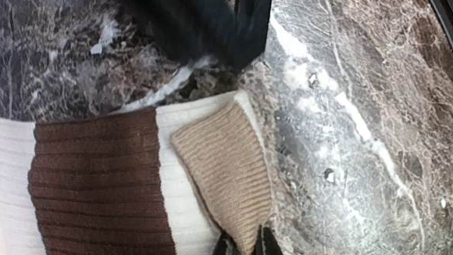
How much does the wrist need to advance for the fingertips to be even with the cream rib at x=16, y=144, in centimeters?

1.4

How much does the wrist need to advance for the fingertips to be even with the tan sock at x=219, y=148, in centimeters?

1.8

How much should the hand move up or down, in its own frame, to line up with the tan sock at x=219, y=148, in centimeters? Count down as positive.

-3.1

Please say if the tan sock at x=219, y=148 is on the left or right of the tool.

left

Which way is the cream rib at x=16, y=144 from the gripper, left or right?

left

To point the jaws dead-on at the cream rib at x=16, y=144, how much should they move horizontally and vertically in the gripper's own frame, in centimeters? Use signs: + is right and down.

(-10.9, -2.8)

